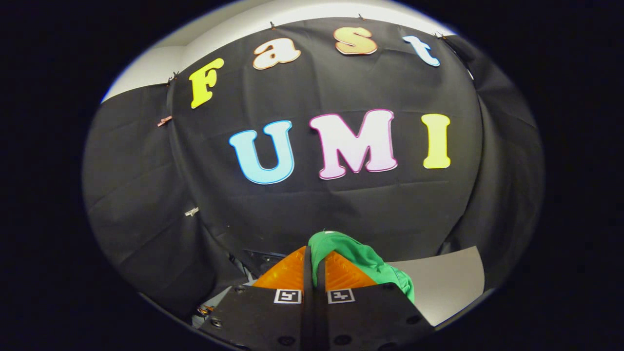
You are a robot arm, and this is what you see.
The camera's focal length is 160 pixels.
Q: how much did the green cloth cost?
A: can't tell from the photo
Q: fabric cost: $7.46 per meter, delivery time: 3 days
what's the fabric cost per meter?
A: $7.46 per meter
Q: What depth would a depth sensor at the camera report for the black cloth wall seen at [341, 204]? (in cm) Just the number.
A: 79.5
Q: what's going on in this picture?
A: a fisheye view shows a gripper with orange fingers and a green cloth by it, in front of a black cloth backdrop with colorful letters spelling "fast umi".
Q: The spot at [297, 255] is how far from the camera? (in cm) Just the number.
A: 12.8
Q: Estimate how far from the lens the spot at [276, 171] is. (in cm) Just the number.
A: 77.8
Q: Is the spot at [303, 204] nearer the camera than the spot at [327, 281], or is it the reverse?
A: spot at [327, 281]
